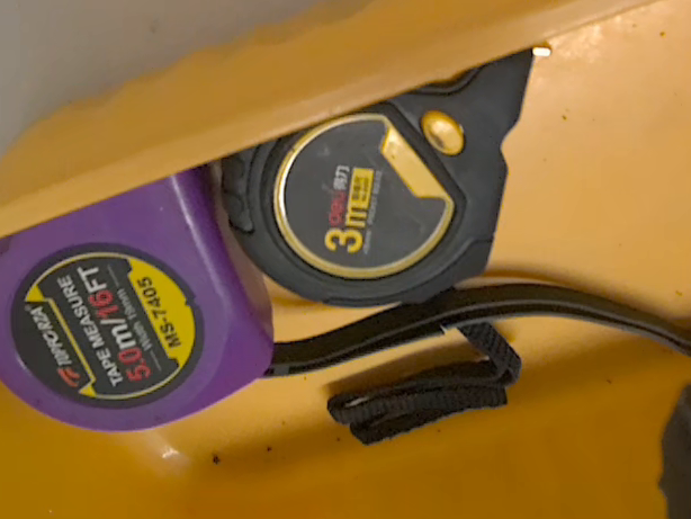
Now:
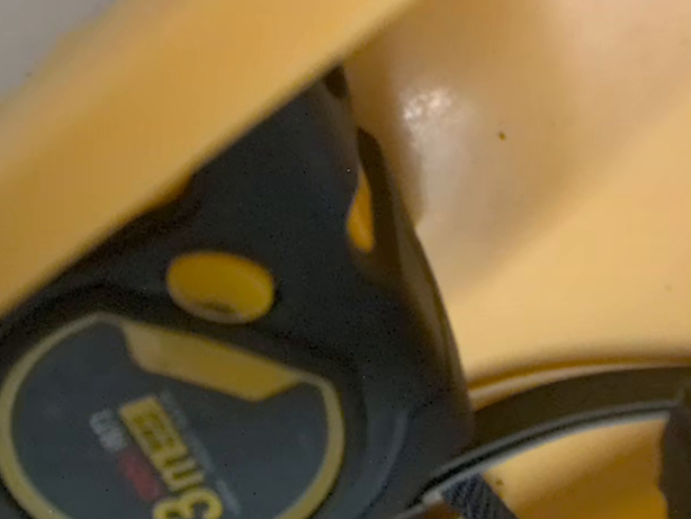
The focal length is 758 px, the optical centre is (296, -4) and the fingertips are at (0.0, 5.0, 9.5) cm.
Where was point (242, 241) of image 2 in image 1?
[458, 116]
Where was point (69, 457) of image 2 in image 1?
[312, 182]
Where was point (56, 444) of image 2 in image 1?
[312, 172]
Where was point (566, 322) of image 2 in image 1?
[557, 251]
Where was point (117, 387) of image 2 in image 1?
[362, 157]
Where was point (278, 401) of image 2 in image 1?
[425, 201]
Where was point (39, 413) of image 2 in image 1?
[317, 152]
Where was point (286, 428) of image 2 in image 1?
[418, 218]
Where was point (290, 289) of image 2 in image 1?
[467, 149]
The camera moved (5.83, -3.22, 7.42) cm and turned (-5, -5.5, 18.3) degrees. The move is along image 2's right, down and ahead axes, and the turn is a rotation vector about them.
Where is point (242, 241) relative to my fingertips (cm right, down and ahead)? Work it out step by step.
Same point in image 1: (458, 116)
Lens distortion: small
Without the rotation = (458, 116) rotated by (5, 5.5, -18.3) degrees = (553, -17)
Disparity in x = 553 - 242 = 311 px
Pixels from centre = 553 - 296 = 257 px
Depth = (focal length * move right - pixels from centre * move ahead) / disparity = (758 * 5.83 - 257 * 7.42) / 311 = (4419.14 - 1906.94) / 311 = 2512.2 / 311 = 8.1 cm
Right of the camera ~ -0.6 cm
Down from the camera ~ 2.4 cm
Offset = (right, down, depth) - fingertips = (-0.6, 2.4, 8.1) - (0.0, 5.0, 9.5) = (-0.6, -2.6, -1.4) cm
Between the fingers? no
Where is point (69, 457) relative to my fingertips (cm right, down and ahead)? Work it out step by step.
Same point in image 1: (312, 182)
Lens distortion: small
Without the rotation = (312, 182) rotated by (5, 5.5, -18.3) degrees = (430, 90)
Disparity in y = 90 - 457 = -367 px
Pixels from centre = 90 - (-4) = 94 px
Depth = (focal length * move down - pixels from centre * move ahead) / disparity = (758 * (-3.22) - 94 * 7.42) / (-367) = (-2440.76 - 697.48) / (-367) = -3138.24 / (-367) = 8.6 cm
Right of the camera ~ -2.6 cm
Down from the camera ~ 4.9 cm
Offset = (right, down, depth) - fingertips = (-2.6, 4.9, 8.6) - (0.0, 5.0, 9.5) = (-2.6, -0.1, -0.9) cm
Between the fingers? maybe
